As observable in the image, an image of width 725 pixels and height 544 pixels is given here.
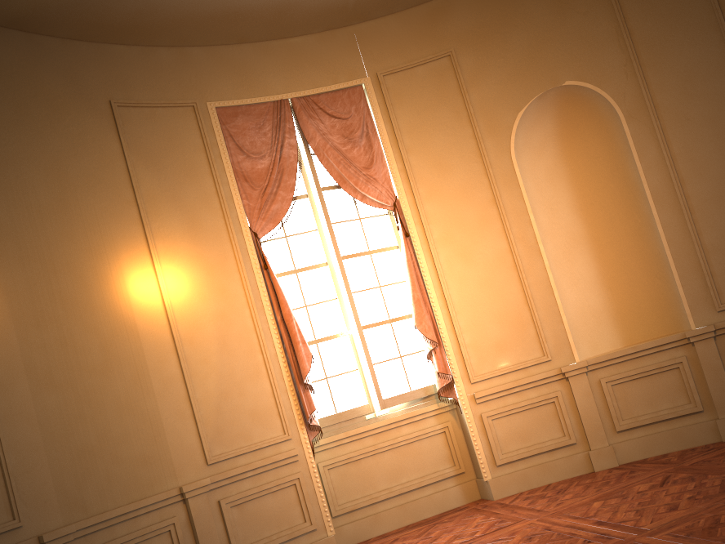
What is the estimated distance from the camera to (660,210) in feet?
18.7

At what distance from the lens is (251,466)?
5299 mm

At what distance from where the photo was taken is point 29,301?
4.68 m

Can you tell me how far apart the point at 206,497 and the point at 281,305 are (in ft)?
5.10

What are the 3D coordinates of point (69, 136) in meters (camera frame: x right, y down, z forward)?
(-2.08, -0.96, 5.33)

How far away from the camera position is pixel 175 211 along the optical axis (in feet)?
18.5

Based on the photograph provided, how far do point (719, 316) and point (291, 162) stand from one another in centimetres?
365

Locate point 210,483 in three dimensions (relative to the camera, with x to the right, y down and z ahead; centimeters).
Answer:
(-108, 151, 511)

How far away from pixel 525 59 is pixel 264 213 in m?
2.57

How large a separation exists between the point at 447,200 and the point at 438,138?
0.55 m

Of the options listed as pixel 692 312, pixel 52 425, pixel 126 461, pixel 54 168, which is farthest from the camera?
pixel 692 312

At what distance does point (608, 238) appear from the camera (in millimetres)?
6309

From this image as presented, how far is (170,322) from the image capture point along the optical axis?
5.32 m

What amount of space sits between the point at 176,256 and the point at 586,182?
3.56 meters

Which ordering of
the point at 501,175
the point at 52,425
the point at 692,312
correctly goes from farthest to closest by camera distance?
the point at 501,175 → the point at 692,312 → the point at 52,425

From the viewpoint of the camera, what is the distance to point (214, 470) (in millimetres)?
5183

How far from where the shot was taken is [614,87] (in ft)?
19.3

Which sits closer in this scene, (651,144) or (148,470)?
(148,470)

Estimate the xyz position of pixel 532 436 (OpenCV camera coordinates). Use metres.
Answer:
(1.41, 1.37, 5.89)

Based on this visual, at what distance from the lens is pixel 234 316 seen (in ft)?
18.5

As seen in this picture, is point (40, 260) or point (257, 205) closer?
point (40, 260)

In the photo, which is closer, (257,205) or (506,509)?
(506,509)

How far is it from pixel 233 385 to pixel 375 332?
1321 millimetres
